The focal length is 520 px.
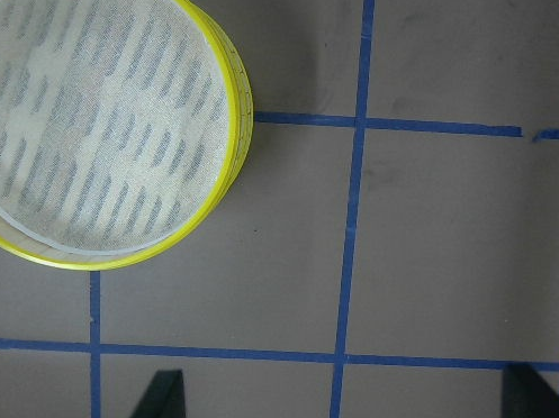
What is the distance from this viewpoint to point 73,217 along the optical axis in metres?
0.414

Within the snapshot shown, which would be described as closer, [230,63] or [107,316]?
[230,63]

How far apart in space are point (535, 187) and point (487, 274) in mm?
97

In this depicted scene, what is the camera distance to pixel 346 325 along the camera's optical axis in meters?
0.523

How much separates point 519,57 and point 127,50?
341mm

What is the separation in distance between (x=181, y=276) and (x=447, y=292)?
0.262 metres

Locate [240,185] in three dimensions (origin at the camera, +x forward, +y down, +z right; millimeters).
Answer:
(494, -22, -37)

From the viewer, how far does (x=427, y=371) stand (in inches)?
20.99

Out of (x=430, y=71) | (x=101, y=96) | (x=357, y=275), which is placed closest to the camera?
(x=101, y=96)

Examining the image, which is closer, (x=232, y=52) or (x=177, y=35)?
(x=177, y=35)

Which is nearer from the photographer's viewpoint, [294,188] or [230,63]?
[230,63]

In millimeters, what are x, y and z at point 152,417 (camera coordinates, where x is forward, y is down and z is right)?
(122, 47, -29)

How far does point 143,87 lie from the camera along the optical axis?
15.30 inches

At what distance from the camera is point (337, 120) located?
478 millimetres

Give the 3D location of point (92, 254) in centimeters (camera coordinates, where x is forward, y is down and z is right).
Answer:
(41.8, 3.5, -14.6)

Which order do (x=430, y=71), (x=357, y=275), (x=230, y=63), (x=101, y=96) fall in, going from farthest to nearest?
(x=357, y=275) > (x=430, y=71) > (x=101, y=96) > (x=230, y=63)

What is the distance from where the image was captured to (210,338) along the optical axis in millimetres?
529

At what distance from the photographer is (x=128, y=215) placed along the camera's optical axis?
1.356ft

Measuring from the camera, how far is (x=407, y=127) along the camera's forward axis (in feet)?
1.567

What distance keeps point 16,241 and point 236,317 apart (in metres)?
0.214

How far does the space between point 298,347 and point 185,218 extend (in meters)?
0.200

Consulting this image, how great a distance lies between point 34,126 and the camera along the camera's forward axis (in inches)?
15.68

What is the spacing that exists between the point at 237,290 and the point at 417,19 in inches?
12.07
